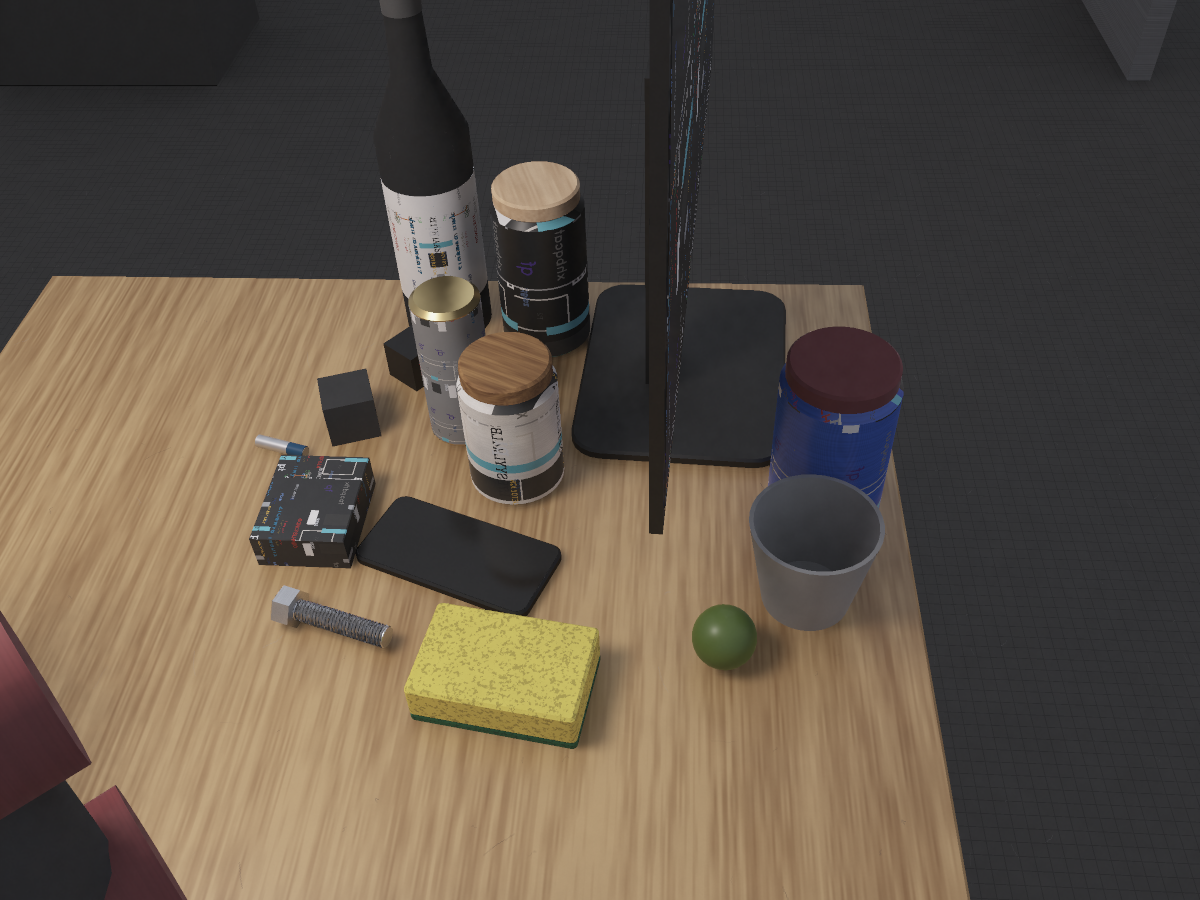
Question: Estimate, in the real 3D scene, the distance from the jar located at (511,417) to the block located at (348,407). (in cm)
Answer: 17

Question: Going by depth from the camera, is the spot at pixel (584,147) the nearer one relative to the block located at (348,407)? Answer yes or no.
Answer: No

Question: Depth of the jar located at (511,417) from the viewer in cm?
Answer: 79

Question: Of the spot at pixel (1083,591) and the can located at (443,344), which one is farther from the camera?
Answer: spot at pixel (1083,591)

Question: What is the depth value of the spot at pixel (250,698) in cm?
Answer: 74

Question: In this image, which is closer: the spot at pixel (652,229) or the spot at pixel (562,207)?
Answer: spot at pixel (652,229)

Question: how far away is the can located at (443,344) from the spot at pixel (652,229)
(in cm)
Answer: 35

